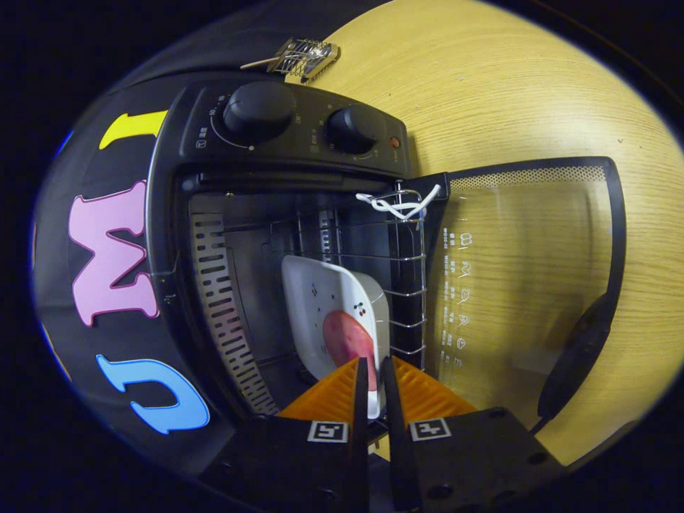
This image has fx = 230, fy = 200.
Query: Does the camera see the point at 415,155 from a shorter distance than the point at 536,383? Answer in JSON.
Result: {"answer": false}
Query: Tell me the distance from the camera to the point at 542,200. Report lengths in m. No need to be exact. Answer in JSON.
Result: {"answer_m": 0.10}
Query: From where this photo was taken, how far away is the point at 258,122, in m? No need to be exact. Answer in JSON.
Result: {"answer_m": 0.08}
Query: Estimate the distance between the camera and the point at 244,199. Report lengths in m. No need to be exact. Answer in JSON.
Result: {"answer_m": 0.11}
Query: Range to the point at 258,197, in m? No need to be exact. Answer in JSON.
Result: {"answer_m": 0.12}
Query: Are the camera and the point at 243,164 more than 0.2 m apart? Answer in JSON.
Result: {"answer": false}
